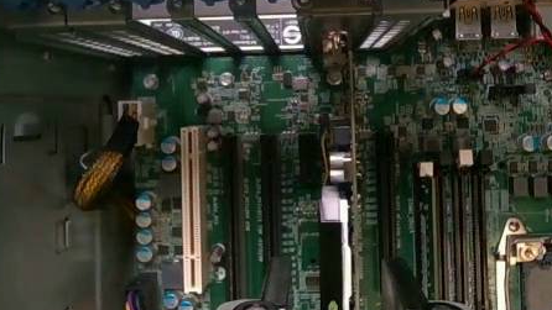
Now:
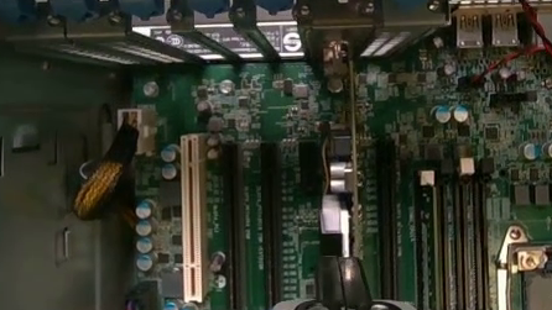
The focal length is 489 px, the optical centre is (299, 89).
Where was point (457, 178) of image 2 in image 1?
[456, 170]
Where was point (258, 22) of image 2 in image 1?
[258, 15]
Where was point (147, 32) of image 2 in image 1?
[148, 23]
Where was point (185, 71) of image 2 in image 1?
[185, 63]
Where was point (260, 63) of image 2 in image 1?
[260, 56]
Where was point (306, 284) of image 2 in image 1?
[305, 276]
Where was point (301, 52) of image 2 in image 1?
[300, 44]
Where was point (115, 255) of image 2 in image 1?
[115, 246]
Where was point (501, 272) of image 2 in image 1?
[500, 263]
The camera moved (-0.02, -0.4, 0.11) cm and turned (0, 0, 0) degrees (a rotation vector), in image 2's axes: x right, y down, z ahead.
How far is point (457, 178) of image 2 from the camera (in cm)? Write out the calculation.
Match in image 1: (456, 170)
Lens distortion: small
Corrected for the turn = (456, 170) rotated by (0, 0, 0) degrees = (456, 170)
Disparity in y = 170 − 178 = -8 px, too small to triangulate
Depth by eye ≈ 25.5 cm
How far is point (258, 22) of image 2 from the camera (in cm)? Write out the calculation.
Match in image 1: (258, 15)
Lens distortion: small
Corrected for the turn = (258, 15) rotated by (0, 0, 0) degrees = (258, 15)
Disparity in y = 15 − 22 = -7 px, too small to triangulate
Depth by eye ≈ 16.1 cm
